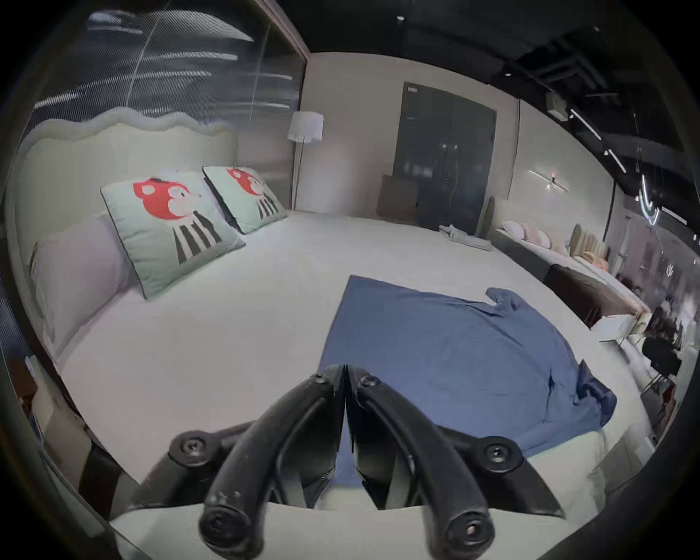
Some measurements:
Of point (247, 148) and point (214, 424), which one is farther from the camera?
point (247, 148)
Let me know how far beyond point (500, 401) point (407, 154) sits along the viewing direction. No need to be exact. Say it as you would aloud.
two thousand one hundred fifty-nine millimetres
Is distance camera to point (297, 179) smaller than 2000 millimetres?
no
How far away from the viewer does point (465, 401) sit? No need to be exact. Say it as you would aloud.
two hundred fifty-three millimetres
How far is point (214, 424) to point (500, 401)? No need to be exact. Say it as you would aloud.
four hundred twenty-eight millimetres
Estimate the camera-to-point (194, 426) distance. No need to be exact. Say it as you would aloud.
one hundred sixty-nine millimetres
